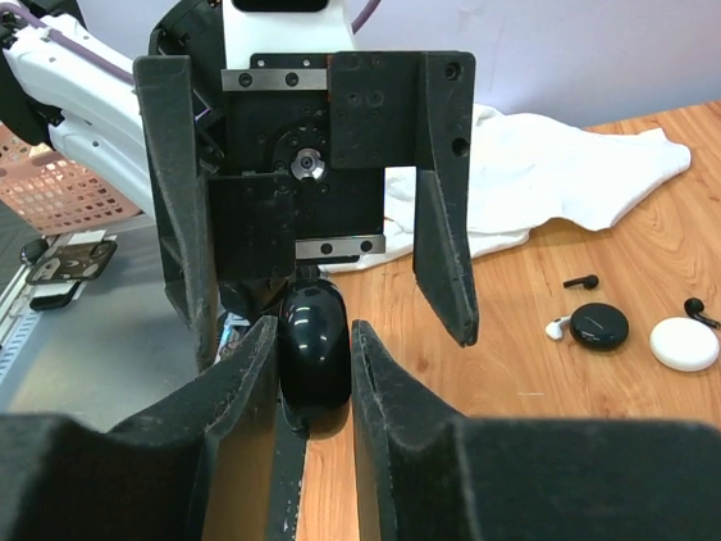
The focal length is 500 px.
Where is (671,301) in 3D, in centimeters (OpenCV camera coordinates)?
(29.2, 2.9, 47.8)

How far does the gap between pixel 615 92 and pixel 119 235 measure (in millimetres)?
791

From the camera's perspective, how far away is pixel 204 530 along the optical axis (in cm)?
6.3

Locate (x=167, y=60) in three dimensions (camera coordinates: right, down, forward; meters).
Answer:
(-0.072, -0.078, 0.181)

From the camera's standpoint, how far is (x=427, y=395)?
9.1 centimetres

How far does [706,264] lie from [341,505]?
415 millimetres

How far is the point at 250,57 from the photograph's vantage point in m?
0.20

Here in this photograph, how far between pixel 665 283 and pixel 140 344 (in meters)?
0.60

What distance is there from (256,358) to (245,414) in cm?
2.5

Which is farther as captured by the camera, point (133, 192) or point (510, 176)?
point (510, 176)

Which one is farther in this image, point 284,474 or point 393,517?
point 284,474

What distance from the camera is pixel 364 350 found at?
117mm

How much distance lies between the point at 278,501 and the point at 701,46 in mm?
722

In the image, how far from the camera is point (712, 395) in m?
0.41

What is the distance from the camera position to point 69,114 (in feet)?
1.37

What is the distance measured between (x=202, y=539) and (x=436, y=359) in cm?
45.4

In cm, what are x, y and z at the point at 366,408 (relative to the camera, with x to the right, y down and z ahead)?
(0.1, 2.3, 8.5)

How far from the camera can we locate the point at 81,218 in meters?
0.85

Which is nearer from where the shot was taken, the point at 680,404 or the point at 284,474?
the point at 680,404

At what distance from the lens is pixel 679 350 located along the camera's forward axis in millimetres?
426

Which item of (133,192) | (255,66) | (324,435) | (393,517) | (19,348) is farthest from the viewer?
(19,348)

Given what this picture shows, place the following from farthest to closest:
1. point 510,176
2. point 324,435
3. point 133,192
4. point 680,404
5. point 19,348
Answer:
1. point 19,348
2. point 510,176
3. point 133,192
4. point 680,404
5. point 324,435

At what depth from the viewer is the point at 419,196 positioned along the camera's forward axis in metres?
0.22
